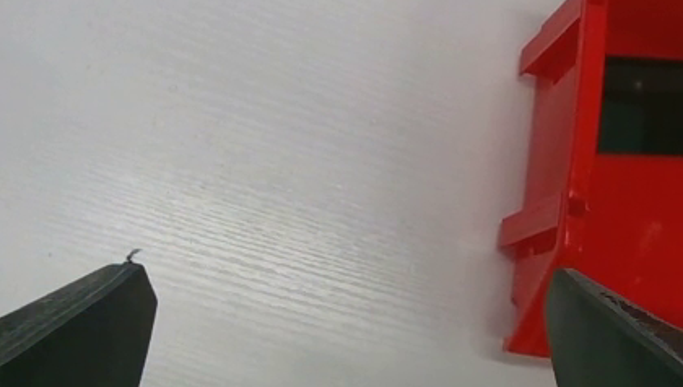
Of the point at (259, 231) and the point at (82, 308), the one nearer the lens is the point at (82, 308).
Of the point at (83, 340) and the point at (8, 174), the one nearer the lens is the point at (83, 340).
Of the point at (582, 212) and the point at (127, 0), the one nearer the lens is the point at (582, 212).
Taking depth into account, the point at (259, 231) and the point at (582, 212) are 141 mm apart.
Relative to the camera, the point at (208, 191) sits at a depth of 321 mm.
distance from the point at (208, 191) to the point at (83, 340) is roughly 208 mm
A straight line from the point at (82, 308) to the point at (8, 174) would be 223 mm long.
